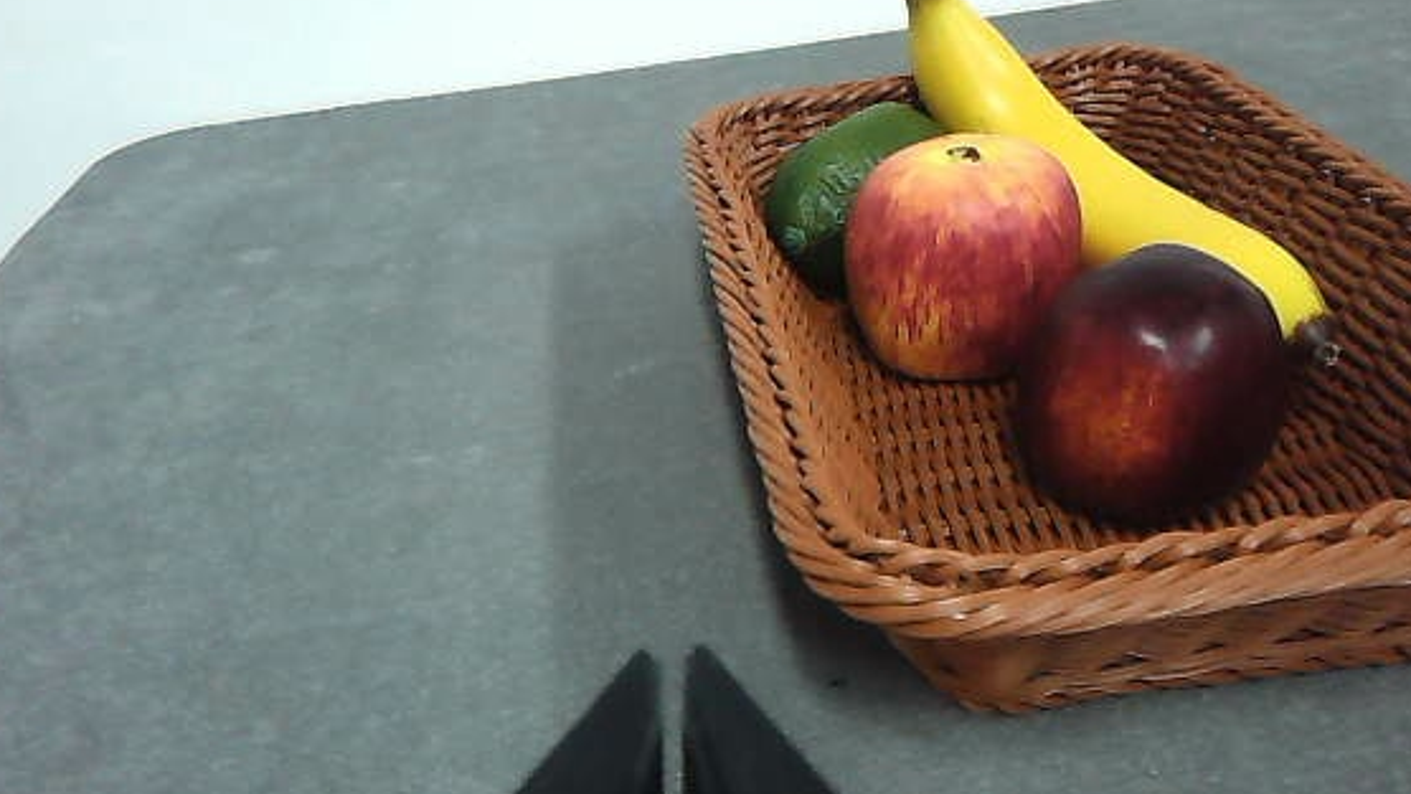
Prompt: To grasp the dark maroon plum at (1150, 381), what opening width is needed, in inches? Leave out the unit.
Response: 2.3

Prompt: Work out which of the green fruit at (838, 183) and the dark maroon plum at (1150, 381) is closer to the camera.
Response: dark maroon plum

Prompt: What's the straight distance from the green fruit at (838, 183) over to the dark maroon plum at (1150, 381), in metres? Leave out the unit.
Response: 0.149

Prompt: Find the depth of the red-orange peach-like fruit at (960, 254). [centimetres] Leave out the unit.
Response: 32.1

